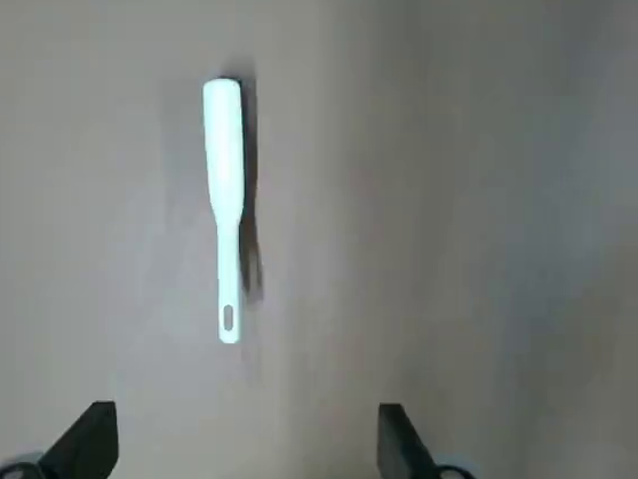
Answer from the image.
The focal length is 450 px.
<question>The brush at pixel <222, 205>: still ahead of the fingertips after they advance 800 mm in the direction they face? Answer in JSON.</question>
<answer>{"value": false}</answer>
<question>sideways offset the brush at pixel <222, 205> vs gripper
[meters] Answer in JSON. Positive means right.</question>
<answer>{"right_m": -0.053}</answer>
